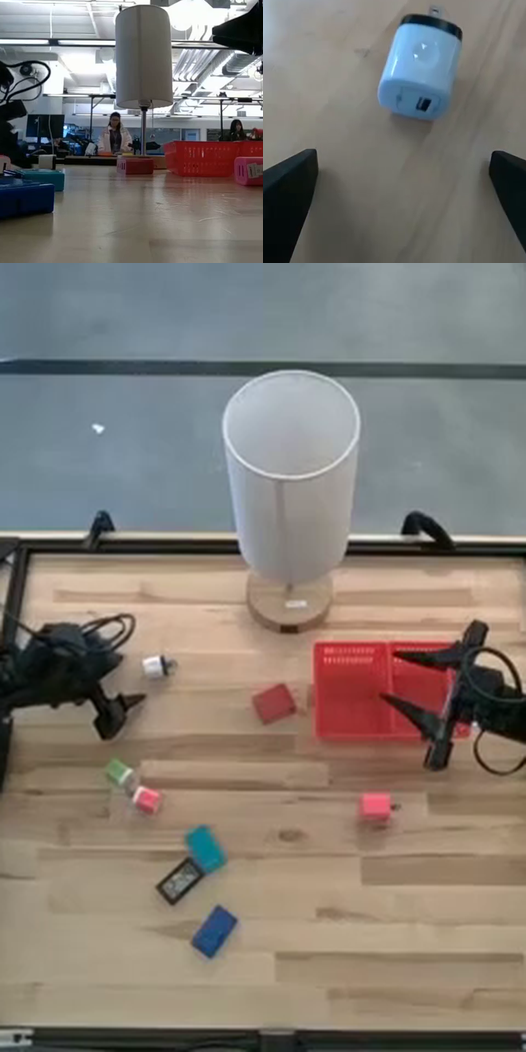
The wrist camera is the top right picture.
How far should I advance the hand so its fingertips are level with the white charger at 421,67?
Around 1.0 cm.

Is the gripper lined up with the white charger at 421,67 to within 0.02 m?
No.

